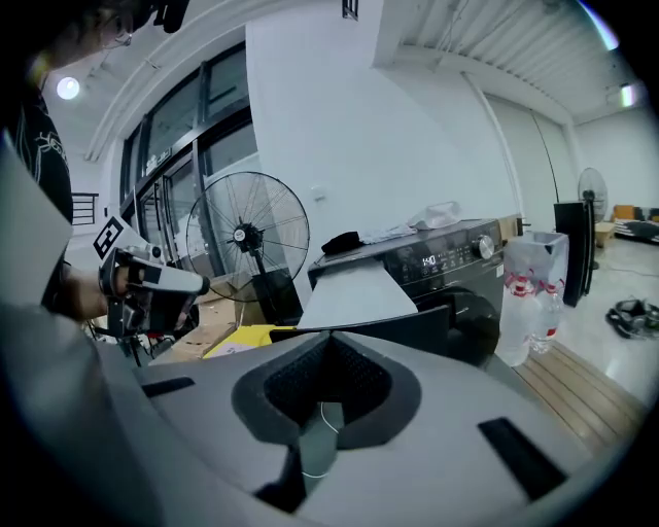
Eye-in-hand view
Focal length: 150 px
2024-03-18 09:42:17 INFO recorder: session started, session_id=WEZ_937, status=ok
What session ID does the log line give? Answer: WEZ_937
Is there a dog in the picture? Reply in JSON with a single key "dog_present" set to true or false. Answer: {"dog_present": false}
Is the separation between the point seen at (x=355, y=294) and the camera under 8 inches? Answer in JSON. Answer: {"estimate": false}
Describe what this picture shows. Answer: A wide-angle view from a gripper shows a white-walled room with a dark front-loading washing machine, a large black fan, plastic bottles and a person at the left holding a device.
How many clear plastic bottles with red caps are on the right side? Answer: Two bottles
